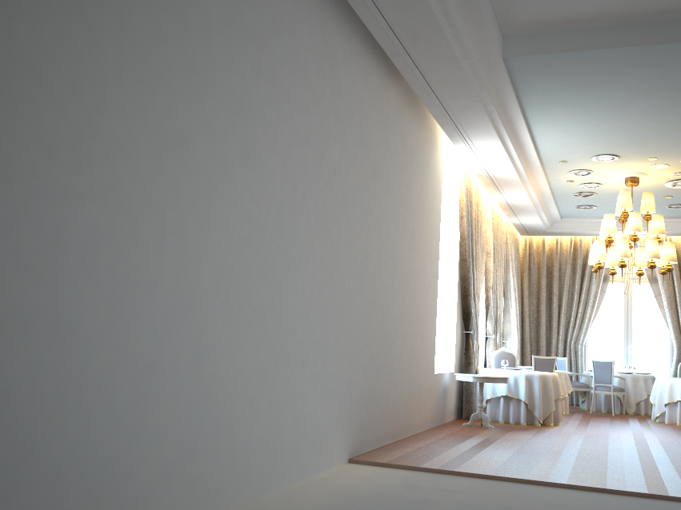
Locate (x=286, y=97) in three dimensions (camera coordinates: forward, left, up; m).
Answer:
(5.55, 0.42, 1.23)

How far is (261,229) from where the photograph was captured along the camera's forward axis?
5.17 metres

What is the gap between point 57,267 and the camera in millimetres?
3296

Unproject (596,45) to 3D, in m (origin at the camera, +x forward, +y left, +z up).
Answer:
(7.41, -2.69, 2.20)

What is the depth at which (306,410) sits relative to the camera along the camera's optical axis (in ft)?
19.6

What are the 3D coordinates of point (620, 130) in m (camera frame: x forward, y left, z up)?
(9.94, -3.95, 1.75)

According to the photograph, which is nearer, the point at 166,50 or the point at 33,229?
the point at 33,229

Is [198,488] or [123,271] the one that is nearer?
[123,271]

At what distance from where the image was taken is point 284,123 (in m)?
5.51

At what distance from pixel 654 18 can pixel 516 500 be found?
16.3 feet

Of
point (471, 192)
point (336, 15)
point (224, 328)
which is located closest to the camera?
point (224, 328)

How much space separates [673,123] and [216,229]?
7.40m

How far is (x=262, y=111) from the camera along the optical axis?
5178 millimetres

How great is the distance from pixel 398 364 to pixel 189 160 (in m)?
4.85

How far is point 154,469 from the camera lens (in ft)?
13.1

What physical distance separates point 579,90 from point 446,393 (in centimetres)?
492

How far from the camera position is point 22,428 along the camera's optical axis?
3.11m

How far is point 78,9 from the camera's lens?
11.2 ft

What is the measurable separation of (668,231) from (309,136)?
12.5m

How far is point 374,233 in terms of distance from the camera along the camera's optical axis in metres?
7.57

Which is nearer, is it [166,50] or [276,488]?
[166,50]

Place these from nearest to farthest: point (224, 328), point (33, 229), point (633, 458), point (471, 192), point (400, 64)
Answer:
1. point (33, 229)
2. point (224, 328)
3. point (400, 64)
4. point (633, 458)
5. point (471, 192)

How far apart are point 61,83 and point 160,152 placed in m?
0.80
